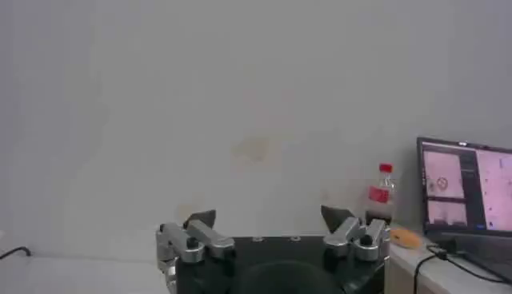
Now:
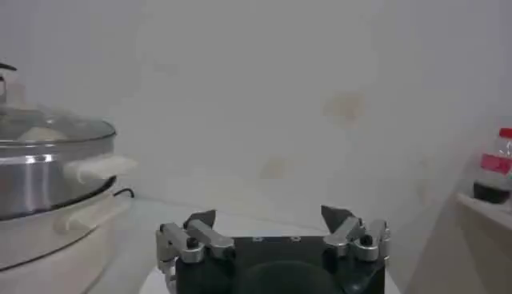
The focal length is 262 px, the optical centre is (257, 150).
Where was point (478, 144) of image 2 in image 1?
[366, 176]
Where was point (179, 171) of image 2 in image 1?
[85, 222]
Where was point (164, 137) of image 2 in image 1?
[66, 188]
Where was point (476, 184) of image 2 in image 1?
[367, 212]
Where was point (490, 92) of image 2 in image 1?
[370, 132]
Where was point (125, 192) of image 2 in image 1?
[18, 252]
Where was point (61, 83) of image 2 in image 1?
out of view
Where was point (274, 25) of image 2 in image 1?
[177, 76]
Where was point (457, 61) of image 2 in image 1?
[342, 107]
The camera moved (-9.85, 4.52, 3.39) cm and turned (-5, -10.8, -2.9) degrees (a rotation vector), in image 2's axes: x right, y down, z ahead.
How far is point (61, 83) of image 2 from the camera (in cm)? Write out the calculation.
Match in image 1: out of view, so can't triangulate
Depth by eye ≈ 67.0 cm
